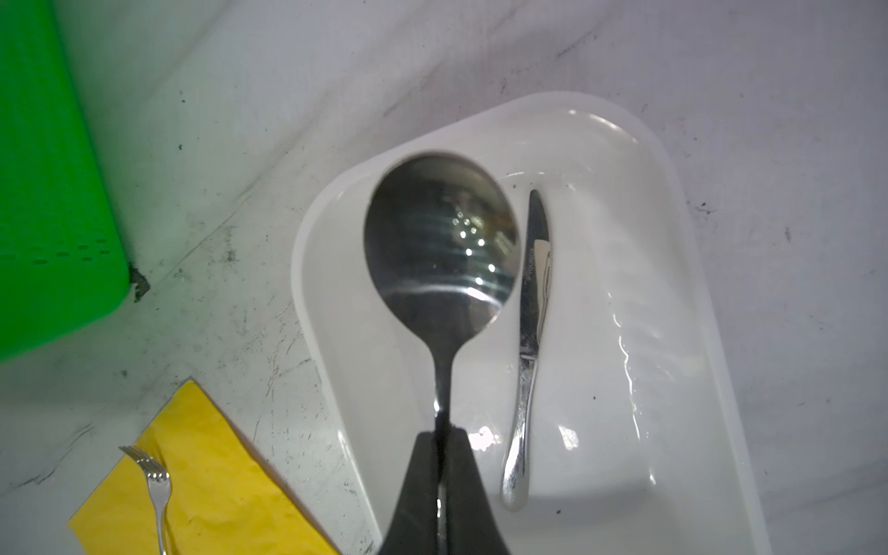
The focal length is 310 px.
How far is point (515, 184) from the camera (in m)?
0.182
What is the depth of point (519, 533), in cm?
20.5
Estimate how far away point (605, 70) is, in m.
0.169
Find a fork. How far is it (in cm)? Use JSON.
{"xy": [155, 472], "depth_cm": 25.0}
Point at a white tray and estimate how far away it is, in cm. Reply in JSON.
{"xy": [643, 482], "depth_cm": 18.6}
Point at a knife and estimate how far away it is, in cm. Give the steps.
Position in the image: (538, 249)
Opposite edges: (513, 511), (543, 206)
Size in the image = sqrt((543 - 513)**2 + (511 - 206)**2) = 306 px
True size ~ 18.4 cm
Depth = focal length * true size / size in the image = 310 * 18.4 / 306 = 18.6 cm
